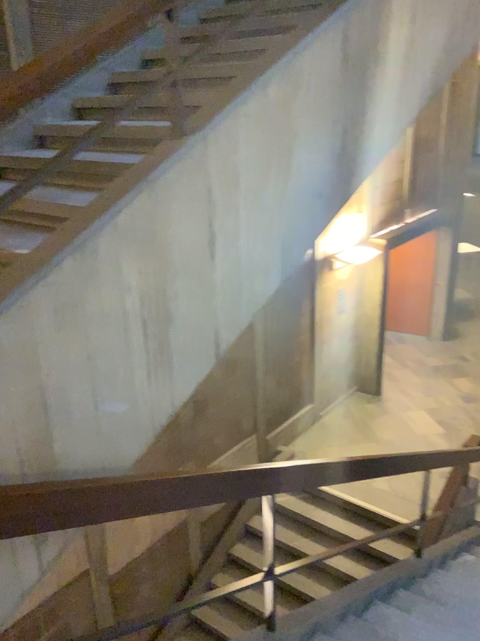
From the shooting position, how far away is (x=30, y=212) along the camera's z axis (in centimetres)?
281

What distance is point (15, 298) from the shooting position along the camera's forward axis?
156 centimetres

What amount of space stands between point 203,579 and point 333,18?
227 cm

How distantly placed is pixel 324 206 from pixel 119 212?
1238mm

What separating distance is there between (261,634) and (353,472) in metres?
0.82

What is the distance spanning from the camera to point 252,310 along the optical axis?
245 cm

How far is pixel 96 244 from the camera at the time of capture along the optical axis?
173 cm

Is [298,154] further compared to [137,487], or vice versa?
[298,154]

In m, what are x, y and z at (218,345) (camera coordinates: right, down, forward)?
(-0.08, 0.09, 2.31)

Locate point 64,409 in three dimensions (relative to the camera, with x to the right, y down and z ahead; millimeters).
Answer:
(-502, 253, 1751)

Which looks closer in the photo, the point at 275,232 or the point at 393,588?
the point at 275,232

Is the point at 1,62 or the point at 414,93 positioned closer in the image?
the point at 414,93

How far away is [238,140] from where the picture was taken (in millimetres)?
2117

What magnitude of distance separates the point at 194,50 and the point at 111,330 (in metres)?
2.89

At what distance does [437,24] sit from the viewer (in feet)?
10.5

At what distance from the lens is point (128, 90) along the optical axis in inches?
147

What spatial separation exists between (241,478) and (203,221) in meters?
0.96

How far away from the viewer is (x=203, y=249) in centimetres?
212

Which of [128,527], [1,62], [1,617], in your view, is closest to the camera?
[1,617]

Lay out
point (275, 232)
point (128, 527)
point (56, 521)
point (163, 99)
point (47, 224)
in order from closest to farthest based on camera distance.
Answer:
point (56, 521) < point (128, 527) < point (275, 232) < point (47, 224) < point (163, 99)

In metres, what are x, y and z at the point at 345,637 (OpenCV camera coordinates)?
(0.51, 1.52, 2.94)

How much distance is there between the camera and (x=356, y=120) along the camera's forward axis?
280cm

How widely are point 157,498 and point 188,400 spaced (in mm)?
475
